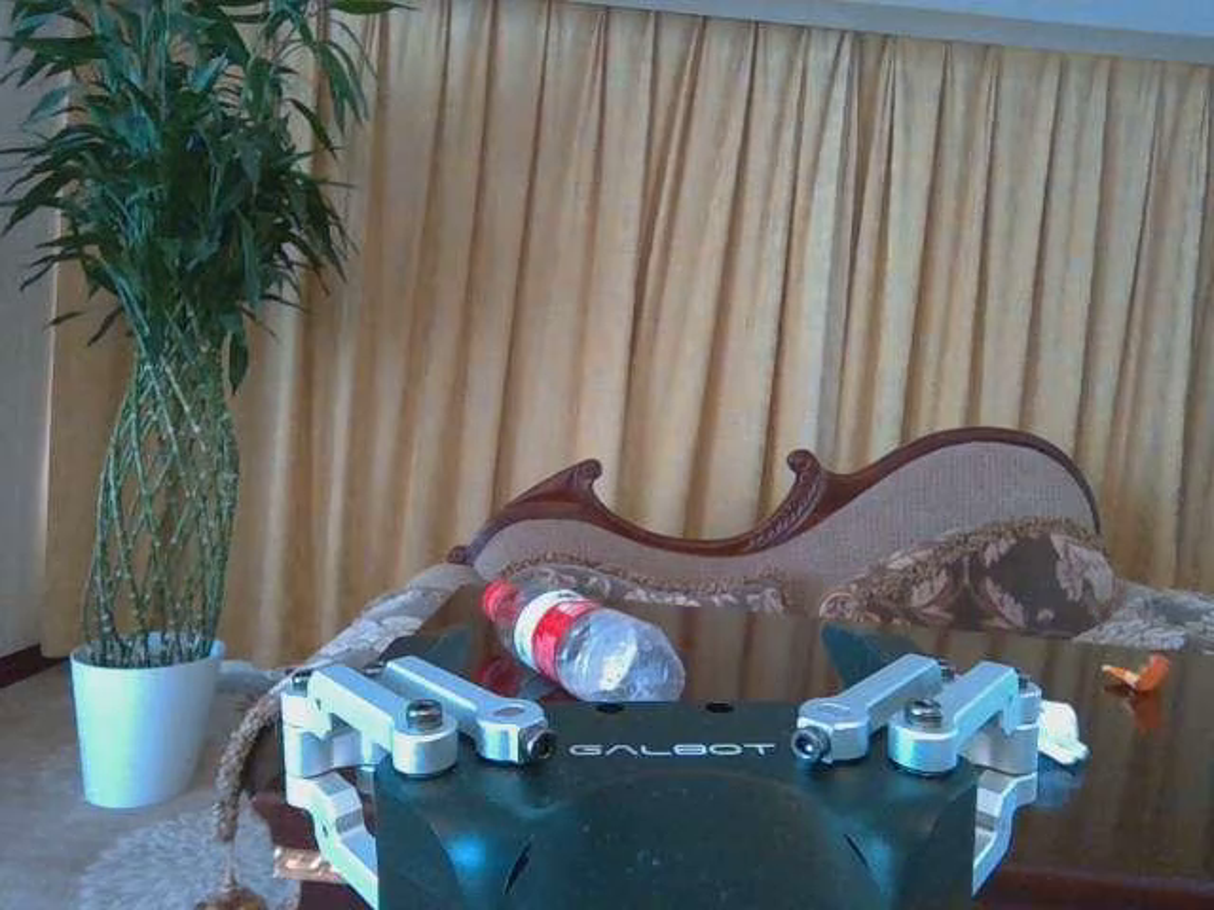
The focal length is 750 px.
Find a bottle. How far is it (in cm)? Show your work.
Position in the image: (604, 655)
Opposite edges: (563, 687), (599, 604)
Apparent span = sqrt((599 - 563)**2 + (687 - 604)**2) = 90 px
Actual span ~ 5.9 cm
Distance = focal length * actual span / apparent span = 750 * 5.9 / 90 = 49.2 cm
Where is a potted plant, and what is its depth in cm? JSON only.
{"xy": [175, 137], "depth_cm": 163.3}
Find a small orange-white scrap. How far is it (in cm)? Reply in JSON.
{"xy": [1148, 677], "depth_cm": 62.4}
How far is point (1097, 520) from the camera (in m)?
1.978
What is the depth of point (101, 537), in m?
1.716
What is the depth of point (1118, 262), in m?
2.488
